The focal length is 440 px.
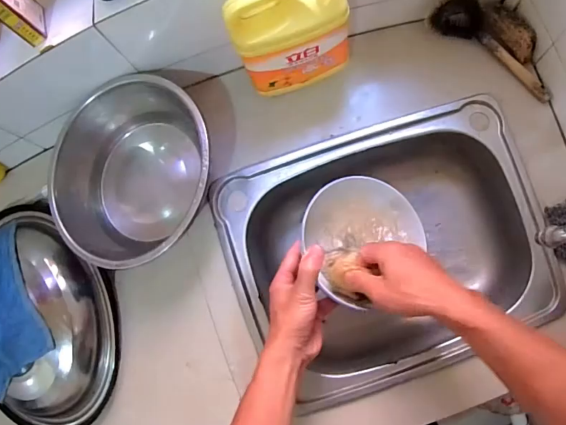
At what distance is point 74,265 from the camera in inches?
26.43

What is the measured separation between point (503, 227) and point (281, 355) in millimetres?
422

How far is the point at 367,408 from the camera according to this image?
1.984 feet

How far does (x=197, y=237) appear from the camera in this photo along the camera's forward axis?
0.651 m

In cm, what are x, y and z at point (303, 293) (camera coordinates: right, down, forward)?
(2.2, 9.0, 49.0)

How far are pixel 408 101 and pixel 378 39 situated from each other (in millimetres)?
122

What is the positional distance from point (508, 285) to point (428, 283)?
0.338 m

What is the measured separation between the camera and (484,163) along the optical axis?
674 millimetres

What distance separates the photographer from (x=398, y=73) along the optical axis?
64.3cm

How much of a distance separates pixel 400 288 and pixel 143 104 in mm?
438

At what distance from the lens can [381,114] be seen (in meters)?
0.630

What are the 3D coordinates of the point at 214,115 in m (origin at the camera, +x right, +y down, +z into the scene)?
(-0.113, -0.153, 0.688)

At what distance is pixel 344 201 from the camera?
58.3 centimetres

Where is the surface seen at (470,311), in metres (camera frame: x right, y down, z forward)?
(0.173, 0.095, 0.378)

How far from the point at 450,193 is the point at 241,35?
44.9cm

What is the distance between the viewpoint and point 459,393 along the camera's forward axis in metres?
0.592

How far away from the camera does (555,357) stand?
31.5cm
